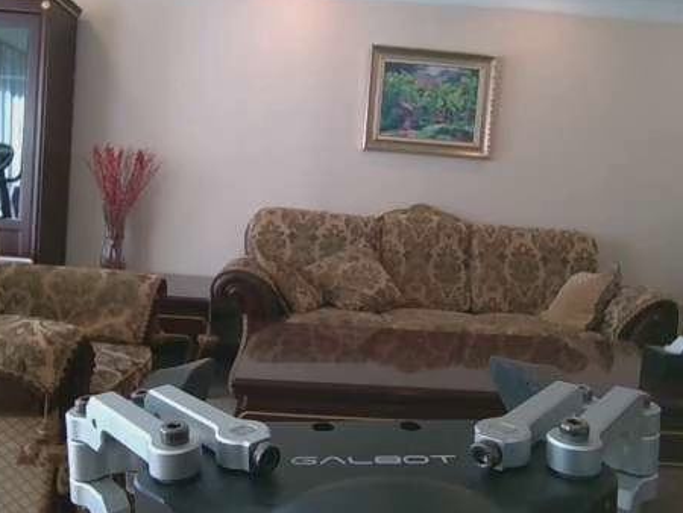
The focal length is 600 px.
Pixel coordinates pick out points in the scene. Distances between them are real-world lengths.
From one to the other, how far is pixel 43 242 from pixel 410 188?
215.0 cm

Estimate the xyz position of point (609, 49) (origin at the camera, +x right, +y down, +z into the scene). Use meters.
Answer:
(1.673, -1.298, 3.724)

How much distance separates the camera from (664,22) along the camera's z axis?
3736mm

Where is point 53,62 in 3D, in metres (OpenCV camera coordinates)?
(-1.572, -1.058, 3.162)

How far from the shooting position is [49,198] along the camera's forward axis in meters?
3.27

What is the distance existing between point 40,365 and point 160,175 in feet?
8.06

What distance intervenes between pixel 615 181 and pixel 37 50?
11.402 feet

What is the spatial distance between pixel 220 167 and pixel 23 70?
118.7 cm

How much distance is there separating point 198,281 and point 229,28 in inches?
60.60

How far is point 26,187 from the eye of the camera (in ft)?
10.30

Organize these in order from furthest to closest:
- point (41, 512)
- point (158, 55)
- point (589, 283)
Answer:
point (158, 55) > point (589, 283) > point (41, 512)

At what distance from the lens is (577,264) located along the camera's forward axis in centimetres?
346.4

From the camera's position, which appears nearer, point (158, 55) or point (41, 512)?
point (41, 512)

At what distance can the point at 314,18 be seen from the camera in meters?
3.57

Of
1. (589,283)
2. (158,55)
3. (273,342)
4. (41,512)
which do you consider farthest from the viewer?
(158,55)

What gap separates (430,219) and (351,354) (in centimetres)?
168.5

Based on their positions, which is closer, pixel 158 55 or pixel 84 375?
pixel 84 375

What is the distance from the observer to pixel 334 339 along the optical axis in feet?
7.22

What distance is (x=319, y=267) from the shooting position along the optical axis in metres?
3.25

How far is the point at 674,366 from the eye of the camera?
1.92m

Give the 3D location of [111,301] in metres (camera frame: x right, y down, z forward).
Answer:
(-0.849, 0.165, 2.184)

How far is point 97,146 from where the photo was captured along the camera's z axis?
131.00 inches

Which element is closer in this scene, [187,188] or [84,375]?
[84,375]
